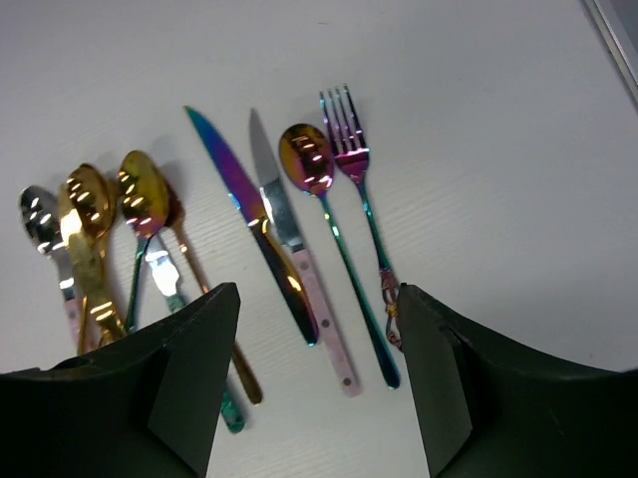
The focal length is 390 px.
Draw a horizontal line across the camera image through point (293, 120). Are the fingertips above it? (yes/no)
No.
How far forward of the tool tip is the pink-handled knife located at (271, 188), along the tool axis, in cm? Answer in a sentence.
The axial distance from the jaws to the pink-handled knife located at (271, 188) is 14.8 centimeters.
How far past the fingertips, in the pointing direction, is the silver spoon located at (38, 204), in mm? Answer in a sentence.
Projected onto the approach axis, the distance from the fingertips to the silver spoon located at (38, 204) comes to 137 millimeters.
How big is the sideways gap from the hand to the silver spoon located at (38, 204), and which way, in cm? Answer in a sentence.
The TCP must translate sideways to align with the silver spoon located at (38, 204), by 22.0 centimeters to the left.
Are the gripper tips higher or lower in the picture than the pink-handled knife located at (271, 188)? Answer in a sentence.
The gripper tips are lower in the picture.
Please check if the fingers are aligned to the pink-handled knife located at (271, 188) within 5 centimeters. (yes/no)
No.
